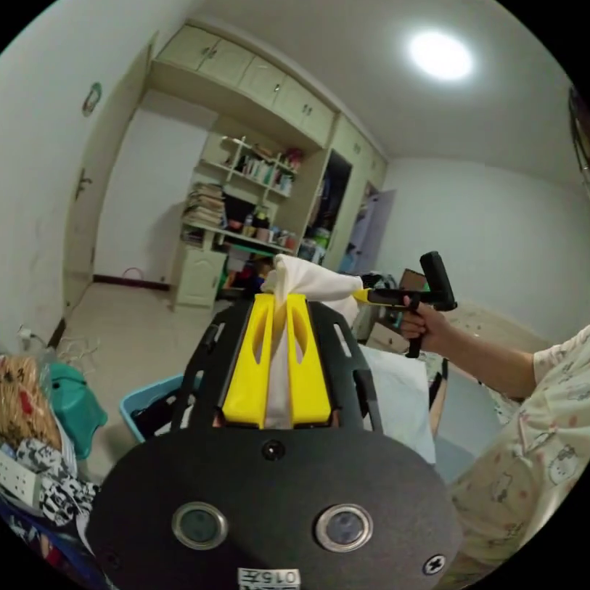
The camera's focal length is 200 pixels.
What's the z-distance of pixel (414, 179) from the camera?
(A) 5.71 meters
(B) 10.27 meters
(C) 18.48 meters
(D) 3.18 meters
D
Report the depth value at pixel (316, 250).
(A) 3.04 meters
(B) 1.04 meters
(C) 1.78 meters
(D) 5.20 meters
A
Kindly provide the distance between pixel (201, 152) and pixel (316, 250).
(A) 1.00 meters
(B) 0.21 meters
(C) 2.19 meters
(D) 0.46 meters
C
What's the range from the camera to pixel (201, 152)?
(A) 1.01 meters
(B) 2.18 meters
B
In this picture, how far from the camera is pixel (191, 150)?
(A) 4.33 meters
(B) 2.09 meters
B
So how far away from us is pixel (421, 157) in this picture?
(A) 3.03 meters
(B) 1.76 meters
A
